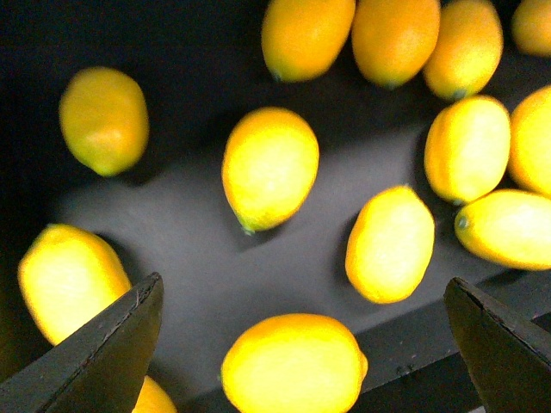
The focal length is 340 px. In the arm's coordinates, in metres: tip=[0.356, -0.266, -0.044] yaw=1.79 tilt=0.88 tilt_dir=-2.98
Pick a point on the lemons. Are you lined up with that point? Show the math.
Lemons: pixel (269, 168)
Going straight down, the gripper lands at: (268, 315)
Gap right in the image ≈ -0.007 m
Gap up in the image ≈ 0.080 m
Image right, in the arm's axes = (cos(yaw), sin(yaw)) = (cos(1.79), sin(1.79)) = (-0.217, 0.976)
Image up, in the arm's axes = (-sin(yaw), cos(yaw)) = (-0.976, -0.217)
Move = gap right · image right + gap up · image up = -0.007 · (-0.217, 0.976) + 0.080 · (-0.976, -0.217) = (-0.077, -0.024) m
Target = tip + move = (0.356, -0.266) + (-0.077, -0.024) = (0.279, -0.290) m
Distance to move = √((-0.077)² + (-0.024)²) = 0.081 m
Lined up (within 0.02 m)? 0.081 ≥ 0.02, so no
